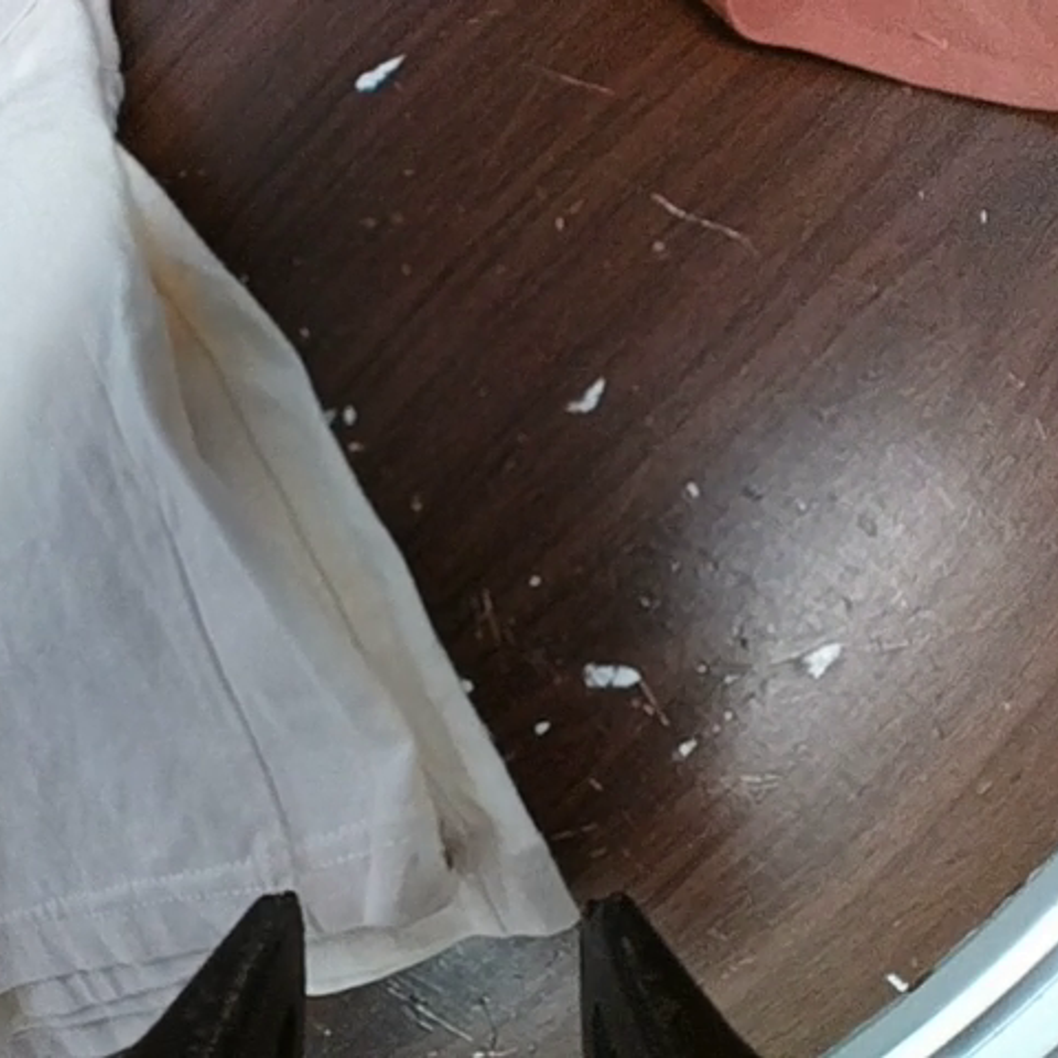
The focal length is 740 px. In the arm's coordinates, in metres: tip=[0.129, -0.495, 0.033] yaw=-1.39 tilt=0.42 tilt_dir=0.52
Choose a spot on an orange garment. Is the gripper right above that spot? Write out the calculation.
Orange garment: pixel (992, 56)
Going straight down, the gripper lands at: (458, 868)
Gap right in the image ≈ 0.096 m
Gap up in the image ≈ 0.138 m
Image right, in the arm's axes = (cos(yaw), sin(yaw)) = (cos(-1.39), sin(-1.39)) = (0.180, -0.984)
Image up, in the arm's axes = (-sin(yaw), cos(yaw)) = (0.984, 0.180)
Move = gap right × image right + gap up × image up = 0.096 × (0.180, -0.984) + 0.138 × (0.984, 0.180) = (0.153, -0.070) m
Goal = tip + move = (0.129, -0.495) + (0.153, -0.070) = (0.282, -0.565) m
Length of the move = √(0.153² + (-0.070)²) = 0.168 m
Lined up (within 0.02 m)? 0.168 ≥ 0.02, so no
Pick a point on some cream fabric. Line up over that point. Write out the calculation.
Cream fabric: pixel (87, 671)
Going straight down, the gripper lands at: (458, 868)
Gap right in the image ≈ -0.066 m
Gap up in the image ≈ 0.030 m
Image right, in the arm's axes = (cos(yaw), sin(yaw)) = (cos(-1.39), sin(-1.39)) = (0.180, -0.984)
Image up, in the arm's axes = (-sin(yaw), cos(yaw)) = (0.984, 0.180)
Move = gap right × image right + gap up × image up = -0.066 × (0.180, -0.984) + 0.030 × (0.984, 0.180) = (0.018, 0.070) m
Goal = tip + move = (0.129, -0.495) + (0.018, 0.070) = (0.147, -0.425) m
Length of the move = √(0.018² + 0.070²) = 0.072 m
Lined up already (within 0.02 m)? 0.072 ≥ 0.02, so no
